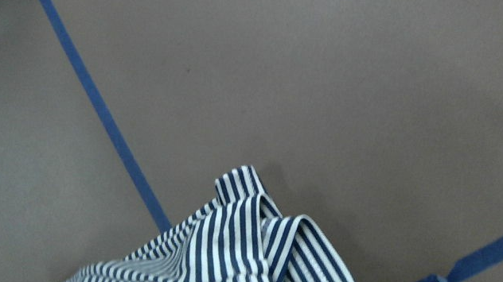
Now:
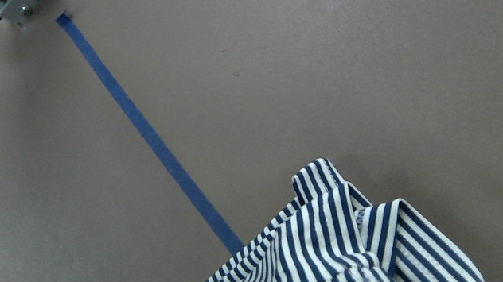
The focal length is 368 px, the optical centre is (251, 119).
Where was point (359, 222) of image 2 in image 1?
[263, 230]
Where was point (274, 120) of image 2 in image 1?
[215, 119]
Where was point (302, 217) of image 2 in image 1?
[215, 218]
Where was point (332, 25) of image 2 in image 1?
[282, 37]
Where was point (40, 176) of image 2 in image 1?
[1, 132]
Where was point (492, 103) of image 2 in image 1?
[407, 142]
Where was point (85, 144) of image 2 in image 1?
[44, 109]
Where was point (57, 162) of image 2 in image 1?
[17, 122]
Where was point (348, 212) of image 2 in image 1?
[256, 221]
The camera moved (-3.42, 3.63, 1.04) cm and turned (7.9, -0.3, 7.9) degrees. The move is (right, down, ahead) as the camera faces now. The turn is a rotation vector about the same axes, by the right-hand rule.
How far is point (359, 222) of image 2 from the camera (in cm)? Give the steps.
Match in image 1: (263, 230)
Lens distortion: small
Corrected for the turn = (263, 230) rotated by (-7.9, 0.3, -7.9) degrees = (285, 285)
Shift in x = 285 - 359 = -74 px
Pixels from centre = 285 - 251 = 34 px
Depth = (focal length · move right - pixels from centre · move ahead) / shift = (368 · (-3.42) - 34 · 1.04) / (-74) = (-1258.56 - 35.36) / (-74) = -1293.92 / (-74) = 17.5 cm
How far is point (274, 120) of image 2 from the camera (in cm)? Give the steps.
Match in image 1: (215, 119)
Lens distortion: small
Corrected for the turn = (215, 119) rotated by (-7.9, 0.3, -7.9) degrees = (220, 175)
Shift in y = 175 - 120 = 55 px
Pixels from centre = 175 - 119 = 56 px
Depth = (focal length · move down - pixels from centre · move ahead) / shift = (368 · 3.63 - 56 · 1.04) / 55 = (1335.84 - 58.24) / 55 = 1277.6 / 55 = 23.2 cm
